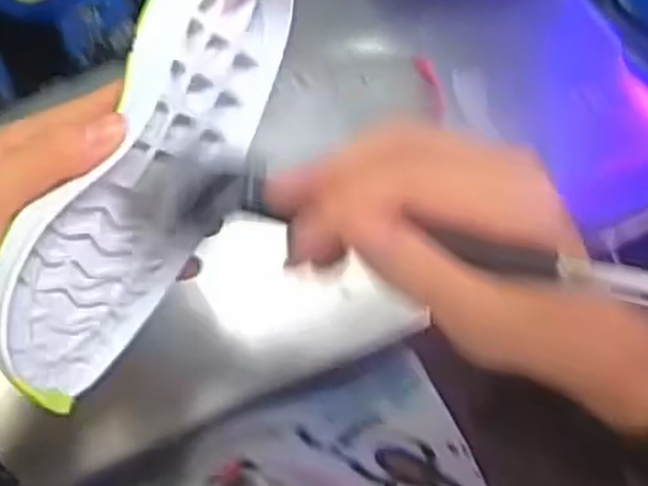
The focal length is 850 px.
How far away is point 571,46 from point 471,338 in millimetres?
410

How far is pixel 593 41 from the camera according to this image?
659mm

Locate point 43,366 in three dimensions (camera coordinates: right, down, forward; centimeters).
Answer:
(-10.6, 4.7, 31.2)

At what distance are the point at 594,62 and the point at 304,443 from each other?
13.96 inches

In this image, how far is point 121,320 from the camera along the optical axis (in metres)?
0.339

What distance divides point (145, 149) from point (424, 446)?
0.984 ft

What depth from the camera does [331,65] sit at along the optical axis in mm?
590

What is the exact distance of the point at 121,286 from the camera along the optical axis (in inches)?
13.26

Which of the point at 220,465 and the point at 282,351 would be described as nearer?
the point at 220,465

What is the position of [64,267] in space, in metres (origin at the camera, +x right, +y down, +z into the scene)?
(-0.099, 0.010, 0.312)

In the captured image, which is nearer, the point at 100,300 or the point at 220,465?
the point at 100,300

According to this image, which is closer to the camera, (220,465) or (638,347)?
(638,347)

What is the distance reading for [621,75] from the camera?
2.159 feet

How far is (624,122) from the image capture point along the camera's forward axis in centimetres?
67.0

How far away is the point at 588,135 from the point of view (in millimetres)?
686

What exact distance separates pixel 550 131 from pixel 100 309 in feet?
1.499

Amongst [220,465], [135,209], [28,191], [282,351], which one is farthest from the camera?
[282,351]

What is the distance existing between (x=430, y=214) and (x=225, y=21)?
0.109 m

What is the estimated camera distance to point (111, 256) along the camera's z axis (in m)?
0.328

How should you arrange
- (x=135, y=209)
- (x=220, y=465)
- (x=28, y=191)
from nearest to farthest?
1. (x=28, y=191)
2. (x=135, y=209)
3. (x=220, y=465)

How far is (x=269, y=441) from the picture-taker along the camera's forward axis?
51.5 centimetres

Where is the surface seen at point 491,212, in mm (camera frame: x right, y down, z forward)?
(53, -11, 303)
